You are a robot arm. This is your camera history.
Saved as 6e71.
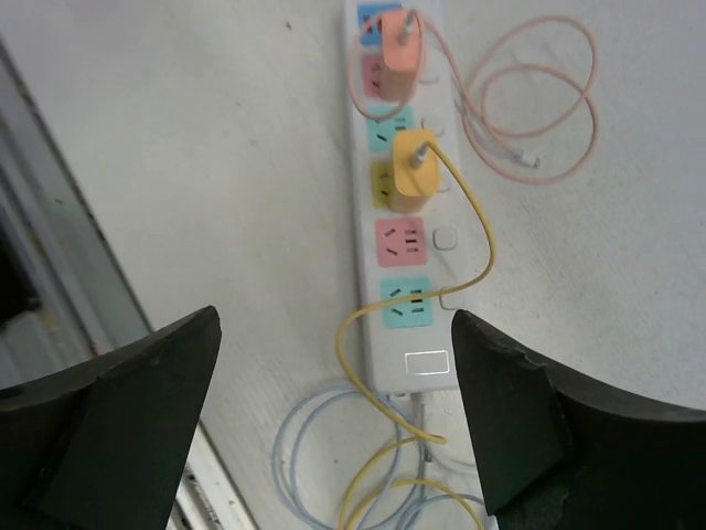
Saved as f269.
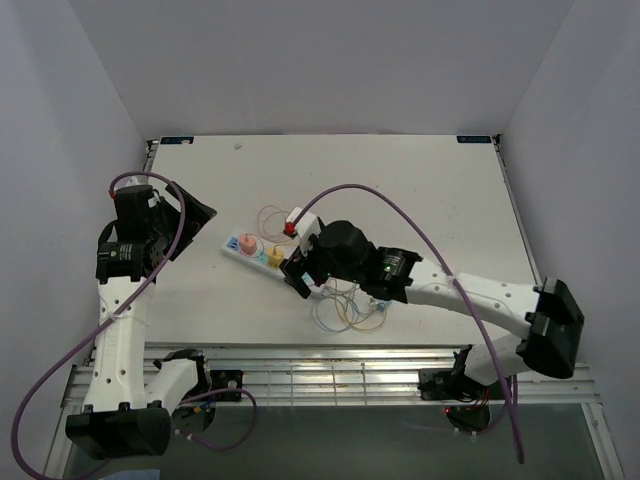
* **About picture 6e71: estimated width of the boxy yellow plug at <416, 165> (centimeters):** 2.8
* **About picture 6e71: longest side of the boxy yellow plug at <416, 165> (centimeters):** 5.4
